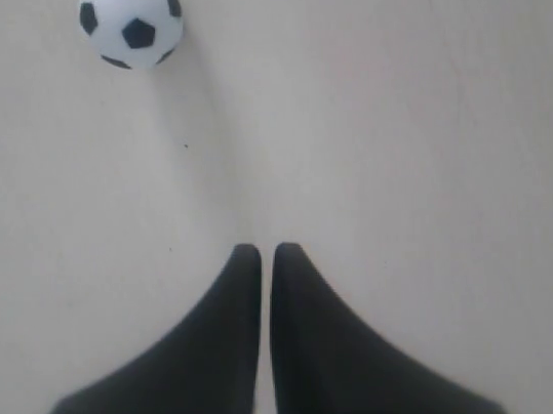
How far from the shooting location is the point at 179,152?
20.8cm

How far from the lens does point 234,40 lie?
17.9cm

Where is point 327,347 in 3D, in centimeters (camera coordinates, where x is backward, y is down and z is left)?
(-7.4, 2.0, -0.7)

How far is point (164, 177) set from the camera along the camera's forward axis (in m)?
0.22

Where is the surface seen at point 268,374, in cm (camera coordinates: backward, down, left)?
(-24.4, 7.8, 0.4)

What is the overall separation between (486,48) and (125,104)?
0.453 ft

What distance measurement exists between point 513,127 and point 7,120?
214 millimetres

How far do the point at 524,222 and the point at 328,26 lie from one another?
93 millimetres

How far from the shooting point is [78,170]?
0.23 meters

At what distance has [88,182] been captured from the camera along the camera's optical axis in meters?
0.23

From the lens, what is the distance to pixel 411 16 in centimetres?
15.7

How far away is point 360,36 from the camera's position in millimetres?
164

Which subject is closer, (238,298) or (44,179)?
(238,298)

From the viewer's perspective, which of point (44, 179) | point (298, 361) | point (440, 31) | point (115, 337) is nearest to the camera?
point (298, 361)

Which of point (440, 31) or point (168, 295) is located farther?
point (168, 295)

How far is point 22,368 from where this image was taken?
12.38 inches

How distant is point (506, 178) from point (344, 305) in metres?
0.11

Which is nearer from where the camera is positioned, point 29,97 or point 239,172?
point 239,172

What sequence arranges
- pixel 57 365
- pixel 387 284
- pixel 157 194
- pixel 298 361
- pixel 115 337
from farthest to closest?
pixel 57 365 → pixel 115 337 → pixel 157 194 → pixel 387 284 → pixel 298 361

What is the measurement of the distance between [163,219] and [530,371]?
15.8 centimetres

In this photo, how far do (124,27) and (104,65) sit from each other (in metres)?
0.05

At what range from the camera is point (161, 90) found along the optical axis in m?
0.20

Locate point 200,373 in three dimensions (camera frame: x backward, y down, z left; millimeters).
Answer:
(-64, 21, 9)
